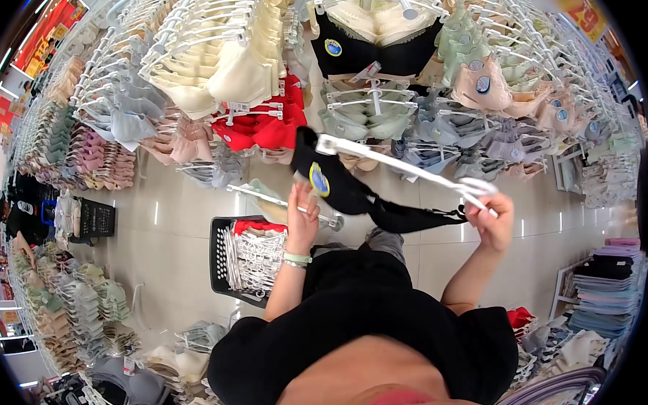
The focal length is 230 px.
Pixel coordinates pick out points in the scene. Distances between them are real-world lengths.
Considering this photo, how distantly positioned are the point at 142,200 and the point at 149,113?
1422 millimetres

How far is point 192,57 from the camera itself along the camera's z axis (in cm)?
39.7

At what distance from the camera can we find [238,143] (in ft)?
2.414

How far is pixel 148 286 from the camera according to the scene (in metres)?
1.404

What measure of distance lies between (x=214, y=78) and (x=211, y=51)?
0.507 ft

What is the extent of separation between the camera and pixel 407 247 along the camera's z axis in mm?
1371

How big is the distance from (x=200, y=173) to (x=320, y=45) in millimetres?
951

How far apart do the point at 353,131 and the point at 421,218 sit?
0.454 metres

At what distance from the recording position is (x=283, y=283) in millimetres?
441

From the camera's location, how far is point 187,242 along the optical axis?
4.916 ft

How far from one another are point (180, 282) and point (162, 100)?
154.3 centimetres

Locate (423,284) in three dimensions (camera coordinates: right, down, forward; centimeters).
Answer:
(69.6, 56.7, 137.5)

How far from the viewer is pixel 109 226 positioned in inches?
52.22

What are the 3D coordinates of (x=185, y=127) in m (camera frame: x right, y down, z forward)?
(-0.529, -0.289, 0.710)

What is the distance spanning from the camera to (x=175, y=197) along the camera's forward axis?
4.975 feet

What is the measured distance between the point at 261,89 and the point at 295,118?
1.072ft

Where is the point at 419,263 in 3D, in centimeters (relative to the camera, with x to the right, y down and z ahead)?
(64.3, 40.8, 137.4)

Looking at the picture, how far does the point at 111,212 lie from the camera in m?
1.354
